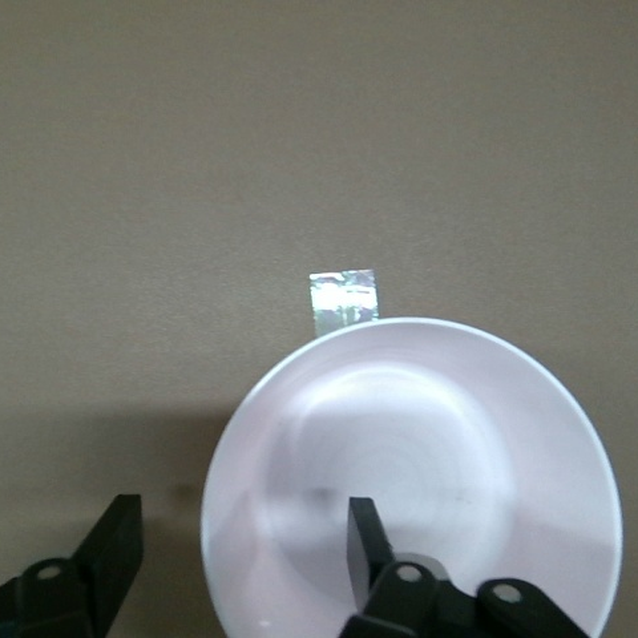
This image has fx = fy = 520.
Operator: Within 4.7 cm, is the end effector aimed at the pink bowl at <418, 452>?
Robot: No
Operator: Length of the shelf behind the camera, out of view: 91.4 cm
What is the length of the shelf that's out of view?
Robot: The shelf is 91.4 cm long.
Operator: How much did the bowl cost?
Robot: Can't tell from the photo.
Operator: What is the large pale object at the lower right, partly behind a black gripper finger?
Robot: A bowl.
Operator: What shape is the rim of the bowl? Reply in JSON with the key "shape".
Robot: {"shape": "round"}
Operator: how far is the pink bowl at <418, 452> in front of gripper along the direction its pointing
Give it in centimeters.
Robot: 2.3 cm
